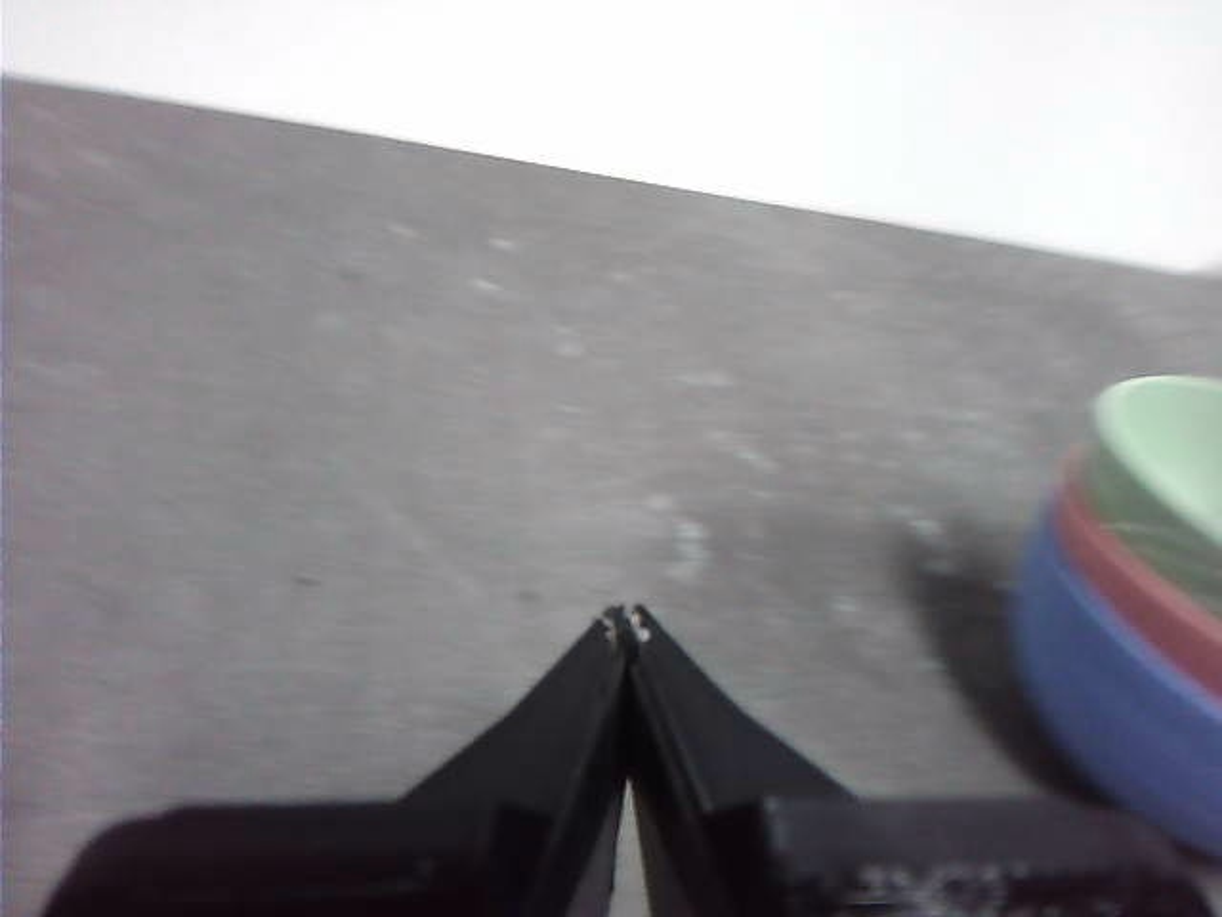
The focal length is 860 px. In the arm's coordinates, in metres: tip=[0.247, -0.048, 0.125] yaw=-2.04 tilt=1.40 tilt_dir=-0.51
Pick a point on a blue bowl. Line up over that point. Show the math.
Blue bowl: pixel (1131, 717)
Where the gripper would land: below the picture
Error right in the picture ~ 0.165 m
Error up in the picture ~ 0.076 m
Picture right, in the arm's axes = (cos(yaw), sin(yaw)) = (cos(-2.04), sin(-2.04)) = (-0.452, -0.892)
Picture up, in the arm's axes = (-sin(yaw), cos(yaw)) = (0.892, -0.452)
Move = error right * picture right + error up * picture up = 0.165 * (-0.452, -0.892) + 0.076 * (0.892, -0.452) = (-0.007, -0.182) m
Goal = tip + move = (0.247, -0.048) + (-0.007, -0.182) = (0.240, -0.230) m
Distance to move = sqrt((-0.007)**2 + (-0.182)**2) = 0.182 m
Lined up before moving (within 0.02 m)? 0.182 >= 0.02, so no
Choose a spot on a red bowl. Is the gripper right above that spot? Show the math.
Red bowl: pixel (1177, 625)
Where the gripper would land: below the picture
Error right in the picture ~ 0.160 m
Error up in the picture ~ 0.078 m
Picture right, in the arm's axes = (cos(yaw), sin(yaw)) = (cos(-2.04), sin(-2.04)) = (-0.452, -0.892)
Picture up, in the arm's axes = (-sin(yaw), cos(yaw)) = (0.892, -0.452)
Move = error right * picture right + error up * picture up = 0.160 * (-0.452, -0.892) + 0.078 * (0.892, -0.452) = (-0.003, -0.178) m
Goal = tip + move = (0.247, -0.048) + (-0.003, -0.178) = (0.244, -0.226) m
Distance to move = sqrt((-0.003)**2 + (-0.178)**2) = 0.178 m
Lined up (within 0.02 m)? 0.178 >= 0.02, so no
